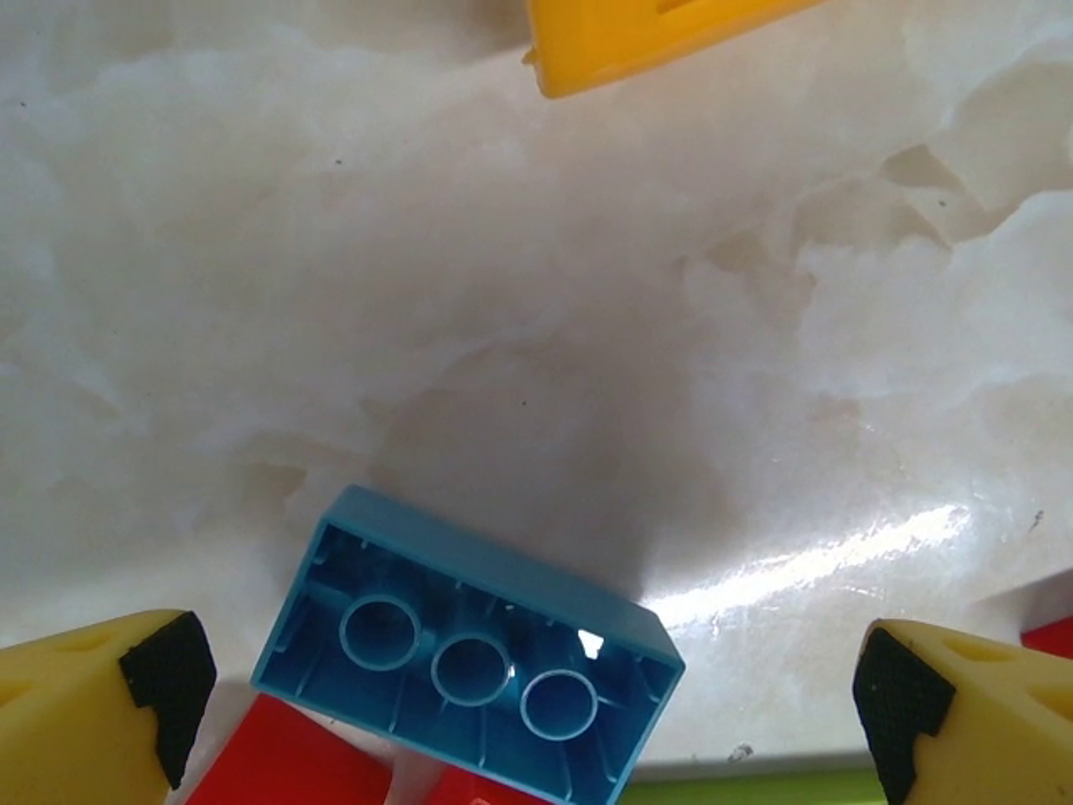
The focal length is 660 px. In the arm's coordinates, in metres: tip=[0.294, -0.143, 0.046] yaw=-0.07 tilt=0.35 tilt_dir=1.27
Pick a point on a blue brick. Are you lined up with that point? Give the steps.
Blue brick: pixel (471, 663)
Spot straight below the gripper: (522, 605)
Error right in the image ≈ -0.008 m
Error up in the image ≈ -0.012 m
Image right, in the arm's axes = (cos(yaw), sin(yaw)) = (cos(-0.07), sin(-0.07)) = (0.998, -0.070)
Image up, in the arm's axes = (-sin(yaw), cos(yaw)) = (0.070, 0.998)
Move = error right × image right + error up × image up = -0.008 × (0.998, -0.070) + (-0.012) × (0.070, 0.998) = (-0.009, -0.011) m
Goal = tip + move = (0.294, -0.143) + (-0.009, -0.011) = (0.285, -0.154) m
Length of the move = √((-0.009)² + (-0.011)²) = 0.014 m
Lined up (within 0.02 m)? 0.014 < 0.02, so yes
